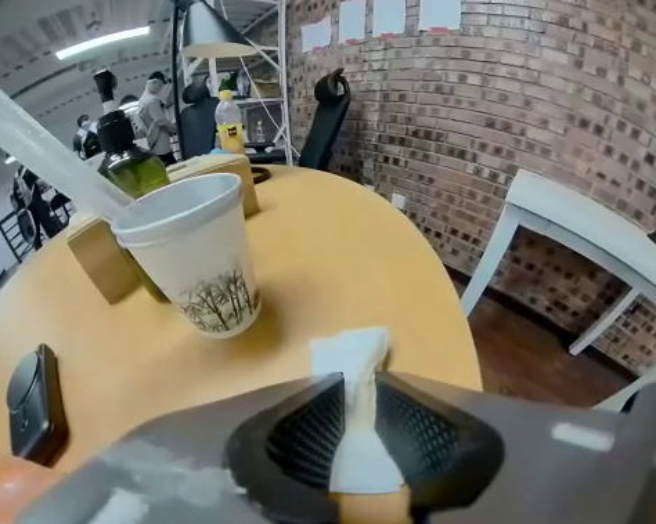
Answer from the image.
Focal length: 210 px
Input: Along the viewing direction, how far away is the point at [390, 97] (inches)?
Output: 39.2
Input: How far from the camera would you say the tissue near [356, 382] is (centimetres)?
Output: 10.4
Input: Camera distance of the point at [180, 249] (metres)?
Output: 0.088
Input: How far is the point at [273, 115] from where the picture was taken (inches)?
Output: 71.2
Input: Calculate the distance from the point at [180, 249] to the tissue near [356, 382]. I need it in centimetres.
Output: 11.1
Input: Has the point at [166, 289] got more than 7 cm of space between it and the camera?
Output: Yep.
